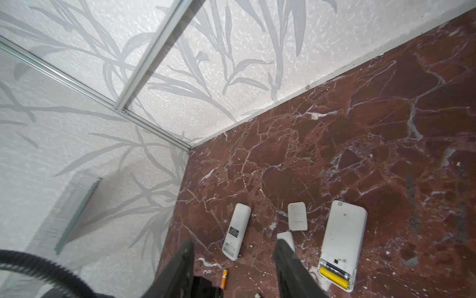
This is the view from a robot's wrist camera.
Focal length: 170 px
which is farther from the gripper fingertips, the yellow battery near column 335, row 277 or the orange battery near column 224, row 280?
the orange battery
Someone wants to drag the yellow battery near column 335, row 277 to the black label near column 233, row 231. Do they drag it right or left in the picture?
left
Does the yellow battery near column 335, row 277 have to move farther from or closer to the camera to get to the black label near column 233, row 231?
farther
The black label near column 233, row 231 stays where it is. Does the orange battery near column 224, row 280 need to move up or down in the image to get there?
up
